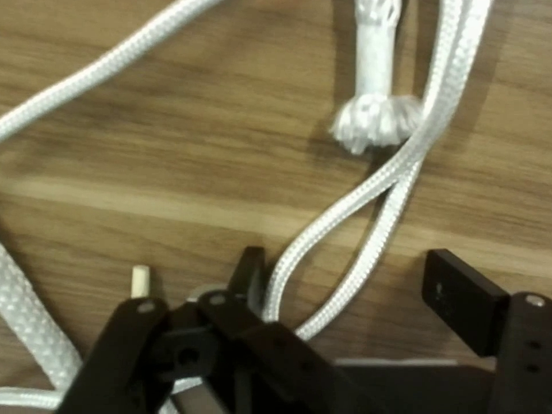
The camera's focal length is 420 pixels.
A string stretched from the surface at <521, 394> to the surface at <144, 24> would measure 0.14 m.
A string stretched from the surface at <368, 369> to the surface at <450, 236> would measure 0.08 m.
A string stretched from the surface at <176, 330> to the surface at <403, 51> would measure 0.11 m.
